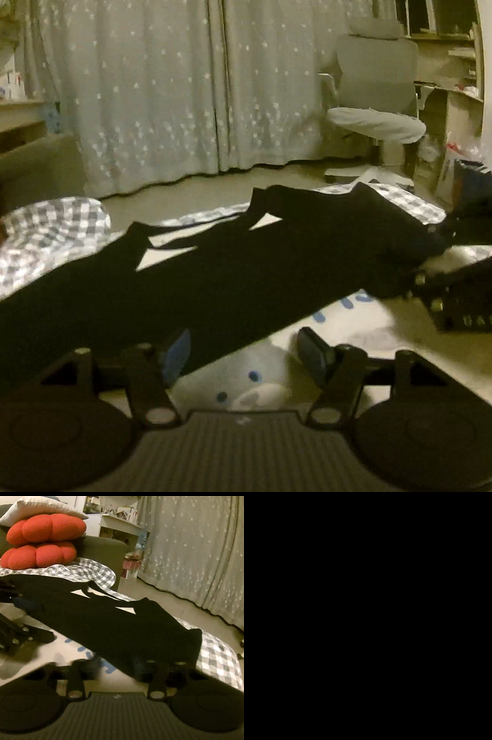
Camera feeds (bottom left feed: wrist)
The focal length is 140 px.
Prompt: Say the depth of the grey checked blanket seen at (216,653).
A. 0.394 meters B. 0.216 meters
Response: B.

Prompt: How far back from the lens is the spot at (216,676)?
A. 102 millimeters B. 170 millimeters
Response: B.

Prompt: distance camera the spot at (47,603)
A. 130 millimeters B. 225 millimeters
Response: B.

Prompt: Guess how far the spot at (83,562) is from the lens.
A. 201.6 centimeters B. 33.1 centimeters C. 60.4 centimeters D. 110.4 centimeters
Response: C.

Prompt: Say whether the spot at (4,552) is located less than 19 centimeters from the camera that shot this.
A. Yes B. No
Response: B.

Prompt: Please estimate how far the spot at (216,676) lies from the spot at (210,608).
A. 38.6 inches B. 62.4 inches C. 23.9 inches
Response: B.

